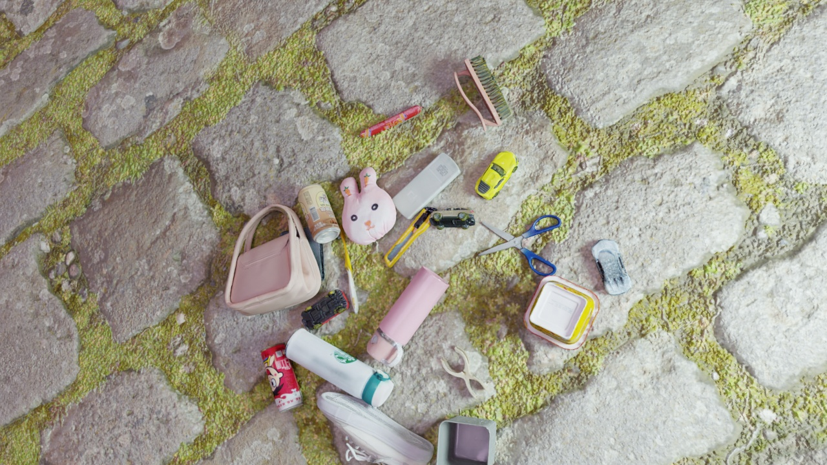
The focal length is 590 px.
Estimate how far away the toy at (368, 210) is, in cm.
121.7
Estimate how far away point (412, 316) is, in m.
1.105
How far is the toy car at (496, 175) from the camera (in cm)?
115.5
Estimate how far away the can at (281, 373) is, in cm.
121.1
